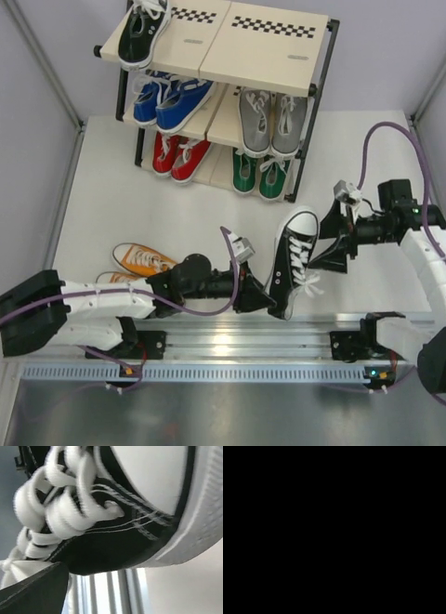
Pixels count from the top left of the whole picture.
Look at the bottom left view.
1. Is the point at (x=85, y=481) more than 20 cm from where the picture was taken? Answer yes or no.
No.
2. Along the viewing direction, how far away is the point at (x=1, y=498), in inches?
24.8 in or so.
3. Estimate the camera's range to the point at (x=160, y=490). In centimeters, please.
10.1 cm or so.
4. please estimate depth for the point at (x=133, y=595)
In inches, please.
Somewhere near 14.7 in.
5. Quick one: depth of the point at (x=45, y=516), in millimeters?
Depth: 140 mm.
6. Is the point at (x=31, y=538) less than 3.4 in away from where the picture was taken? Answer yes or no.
No.
